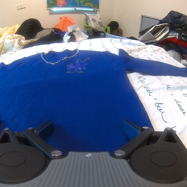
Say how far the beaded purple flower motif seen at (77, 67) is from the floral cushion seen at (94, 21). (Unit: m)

about 2.288 m

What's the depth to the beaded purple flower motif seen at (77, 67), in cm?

about 29.8 cm

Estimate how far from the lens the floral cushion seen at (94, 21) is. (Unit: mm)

about 1994 mm

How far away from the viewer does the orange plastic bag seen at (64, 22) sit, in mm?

about 1241 mm

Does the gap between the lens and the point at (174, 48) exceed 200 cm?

no

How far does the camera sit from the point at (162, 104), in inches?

about 7.4 in

